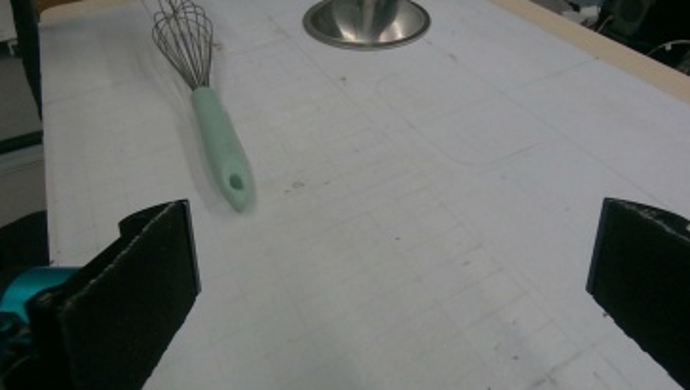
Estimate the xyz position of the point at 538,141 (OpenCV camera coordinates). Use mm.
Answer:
(153, -42, 325)

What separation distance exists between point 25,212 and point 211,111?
1.121m

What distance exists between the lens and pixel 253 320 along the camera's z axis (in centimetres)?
22.6

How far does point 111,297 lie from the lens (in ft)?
0.203

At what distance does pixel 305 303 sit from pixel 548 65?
34.0 centimetres

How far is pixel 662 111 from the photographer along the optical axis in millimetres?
350

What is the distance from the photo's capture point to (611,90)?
374 mm

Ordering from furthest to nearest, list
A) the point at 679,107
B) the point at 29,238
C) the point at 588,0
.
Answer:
the point at 588,0
the point at 29,238
the point at 679,107

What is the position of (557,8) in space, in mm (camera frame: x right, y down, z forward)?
(1012, -886, 1949)

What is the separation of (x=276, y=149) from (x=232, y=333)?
0.152m

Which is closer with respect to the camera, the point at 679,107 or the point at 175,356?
the point at 175,356

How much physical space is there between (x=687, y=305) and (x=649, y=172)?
0.287m

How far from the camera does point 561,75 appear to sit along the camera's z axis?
1.288ft

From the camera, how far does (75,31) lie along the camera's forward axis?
47.8cm

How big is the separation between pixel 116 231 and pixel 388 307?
7.23 inches

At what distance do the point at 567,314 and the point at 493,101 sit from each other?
0.205m

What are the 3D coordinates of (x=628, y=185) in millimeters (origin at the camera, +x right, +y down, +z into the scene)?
(201, -7, 290)

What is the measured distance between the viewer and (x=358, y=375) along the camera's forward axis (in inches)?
8.05

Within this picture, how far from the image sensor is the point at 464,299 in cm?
23.2

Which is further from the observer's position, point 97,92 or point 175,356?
point 97,92

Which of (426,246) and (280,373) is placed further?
(426,246)

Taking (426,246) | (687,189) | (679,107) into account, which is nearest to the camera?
(426,246)

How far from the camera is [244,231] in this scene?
269mm
